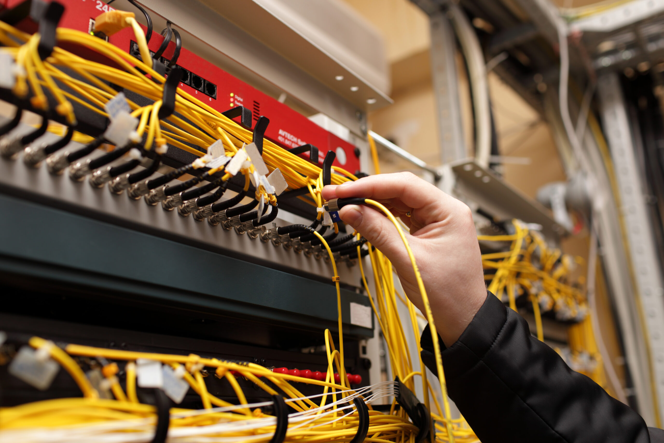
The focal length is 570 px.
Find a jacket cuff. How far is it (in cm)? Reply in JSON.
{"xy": [467, 340], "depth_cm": 52.4}
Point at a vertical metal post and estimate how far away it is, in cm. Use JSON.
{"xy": [446, 89], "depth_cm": 115.2}
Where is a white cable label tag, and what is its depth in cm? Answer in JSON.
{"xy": [33, 368], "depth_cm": 35.5}
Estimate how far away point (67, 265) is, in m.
0.41
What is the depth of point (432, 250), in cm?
52.1
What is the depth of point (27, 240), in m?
0.39
